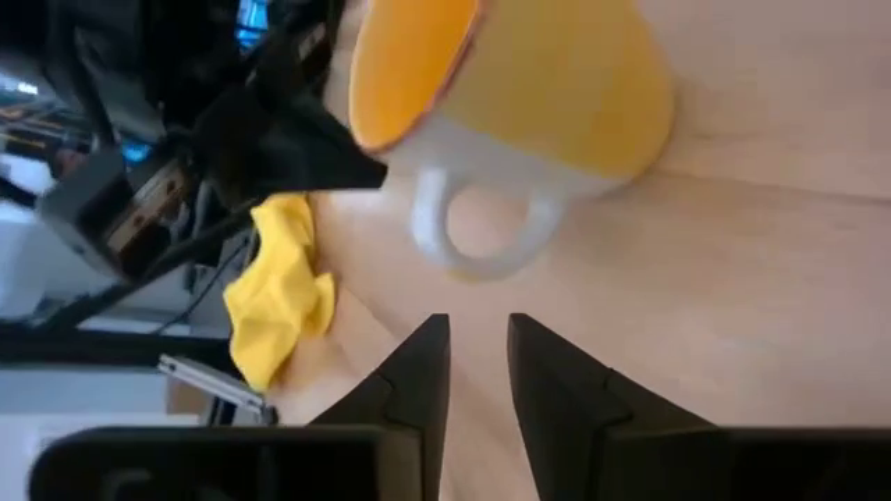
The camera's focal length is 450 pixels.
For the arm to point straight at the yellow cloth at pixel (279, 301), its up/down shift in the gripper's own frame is 13.2 cm down.
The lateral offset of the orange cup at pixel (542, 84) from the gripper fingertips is 1.6 cm to the right.
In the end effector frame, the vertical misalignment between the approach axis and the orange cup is 5.6 cm up.
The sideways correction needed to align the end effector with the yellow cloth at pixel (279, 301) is 16.2 cm to the left.
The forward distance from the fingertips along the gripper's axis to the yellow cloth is 27.9 cm.
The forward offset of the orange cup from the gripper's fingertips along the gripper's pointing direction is 3.3 cm.
